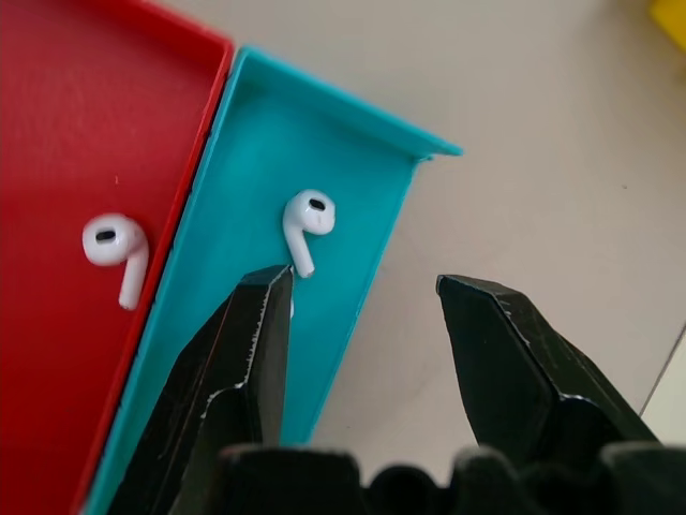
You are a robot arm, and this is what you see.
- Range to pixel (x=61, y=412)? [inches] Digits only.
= 5.5
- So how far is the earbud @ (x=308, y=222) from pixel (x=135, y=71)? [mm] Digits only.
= 69
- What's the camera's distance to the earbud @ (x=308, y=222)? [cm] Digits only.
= 14.3
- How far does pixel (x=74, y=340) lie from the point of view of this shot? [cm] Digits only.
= 13.7
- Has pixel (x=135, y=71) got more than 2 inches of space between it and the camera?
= yes
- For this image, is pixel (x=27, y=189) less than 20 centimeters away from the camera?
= yes
